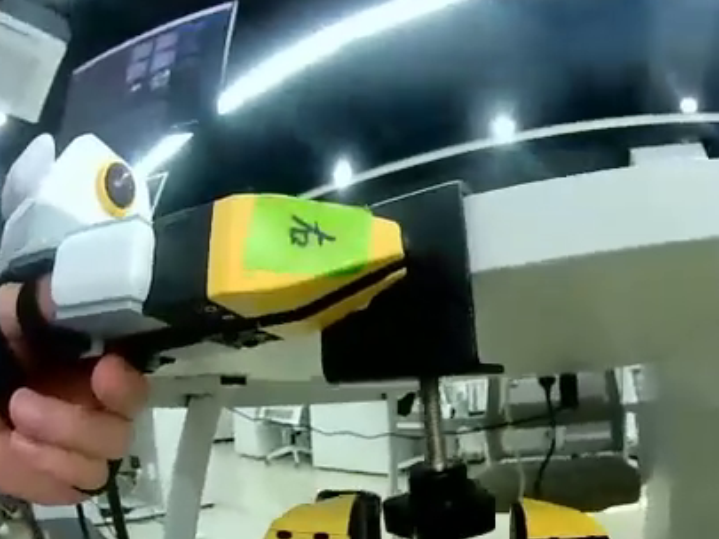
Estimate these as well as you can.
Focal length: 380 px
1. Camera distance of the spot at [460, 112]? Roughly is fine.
About 301 centimeters
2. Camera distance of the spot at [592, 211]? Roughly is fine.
About 9 centimeters
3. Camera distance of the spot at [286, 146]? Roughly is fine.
About 350 centimeters
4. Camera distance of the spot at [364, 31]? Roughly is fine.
About 192 centimeters
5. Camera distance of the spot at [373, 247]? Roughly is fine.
About 9 centimeters
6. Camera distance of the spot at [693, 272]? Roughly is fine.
About 9 centimeters
